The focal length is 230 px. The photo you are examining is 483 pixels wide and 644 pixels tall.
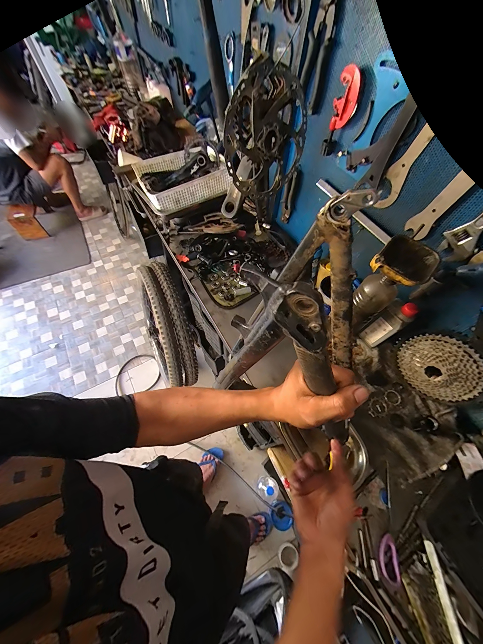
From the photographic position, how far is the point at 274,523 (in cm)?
109.3

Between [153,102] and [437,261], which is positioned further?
[153,102]

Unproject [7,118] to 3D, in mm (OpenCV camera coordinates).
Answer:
(-1725, -1497, 1686)

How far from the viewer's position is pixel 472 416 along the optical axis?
1.840 ft

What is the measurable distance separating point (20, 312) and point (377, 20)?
2189mm

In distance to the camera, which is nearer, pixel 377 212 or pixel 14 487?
pixel 14 487

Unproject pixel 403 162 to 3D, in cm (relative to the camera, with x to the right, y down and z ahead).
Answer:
(32.5, -31.9, 45.9)

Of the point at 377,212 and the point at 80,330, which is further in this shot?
the point at 80,330

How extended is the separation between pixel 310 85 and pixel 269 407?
72.6 centimetres

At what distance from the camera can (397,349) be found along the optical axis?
61.7 cm

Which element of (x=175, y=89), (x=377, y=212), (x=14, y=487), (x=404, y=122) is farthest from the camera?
(x=175, y=89)

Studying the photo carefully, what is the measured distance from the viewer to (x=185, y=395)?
0.346 m

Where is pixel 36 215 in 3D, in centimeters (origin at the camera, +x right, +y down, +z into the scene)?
(-173.2, -90.3, 193.3)

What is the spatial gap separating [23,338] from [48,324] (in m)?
0.154

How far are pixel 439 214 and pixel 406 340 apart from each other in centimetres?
29.9

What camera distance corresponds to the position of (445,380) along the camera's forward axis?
524 millimetres

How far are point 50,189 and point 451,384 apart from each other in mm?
2746

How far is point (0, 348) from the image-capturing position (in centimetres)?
147.2

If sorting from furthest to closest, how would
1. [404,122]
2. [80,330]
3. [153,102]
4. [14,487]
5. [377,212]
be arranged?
[80,330]
[153,102]
[377,212]
[404,122]
[14,487]

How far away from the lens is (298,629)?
28.4 centimetres

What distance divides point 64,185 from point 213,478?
241.7 cm

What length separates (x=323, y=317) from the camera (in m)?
0.168

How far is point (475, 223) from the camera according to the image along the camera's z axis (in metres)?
0.398
